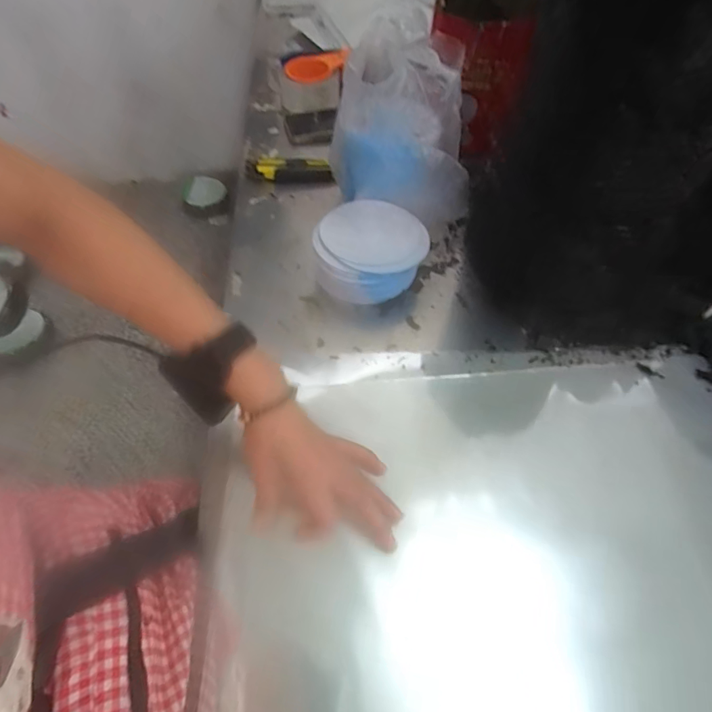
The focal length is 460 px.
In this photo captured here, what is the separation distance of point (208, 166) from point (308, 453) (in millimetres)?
1502

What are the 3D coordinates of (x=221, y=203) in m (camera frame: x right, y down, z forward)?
(-0.458, -0.521, 1.559)

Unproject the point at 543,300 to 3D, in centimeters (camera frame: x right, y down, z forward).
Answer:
(21.9, -6.5, 53.6)

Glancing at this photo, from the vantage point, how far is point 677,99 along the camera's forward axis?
35.5cm

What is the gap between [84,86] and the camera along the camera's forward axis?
142.3 centimetres

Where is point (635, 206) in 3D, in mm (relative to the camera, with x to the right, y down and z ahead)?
(263, -140, 429)

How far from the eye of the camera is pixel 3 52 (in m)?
1.30

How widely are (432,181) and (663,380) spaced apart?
1.101 feet

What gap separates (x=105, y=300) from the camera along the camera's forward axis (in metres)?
0.33

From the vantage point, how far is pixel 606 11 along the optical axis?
0.34 metres

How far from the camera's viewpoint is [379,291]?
1.761ft

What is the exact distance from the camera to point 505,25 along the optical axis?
22.86 inches

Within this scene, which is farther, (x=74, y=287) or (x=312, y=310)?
(x=312, y=310)

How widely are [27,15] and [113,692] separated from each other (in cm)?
170.5

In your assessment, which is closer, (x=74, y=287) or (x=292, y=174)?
(x=74, y=287)

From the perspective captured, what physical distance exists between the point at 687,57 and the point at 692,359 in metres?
0.31

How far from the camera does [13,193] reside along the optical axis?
273 mm

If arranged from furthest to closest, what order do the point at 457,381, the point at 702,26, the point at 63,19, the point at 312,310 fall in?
the point at 63,19 > the point at 312,310 > the point at 457,381 > the point at 702,26

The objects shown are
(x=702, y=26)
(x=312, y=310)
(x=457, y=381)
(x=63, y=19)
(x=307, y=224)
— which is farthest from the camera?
(x=63, y=19)

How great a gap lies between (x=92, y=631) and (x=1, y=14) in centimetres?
168.3

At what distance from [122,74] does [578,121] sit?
4.981ft

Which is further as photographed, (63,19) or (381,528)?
(63,19)

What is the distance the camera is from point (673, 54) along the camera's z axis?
1.099ft
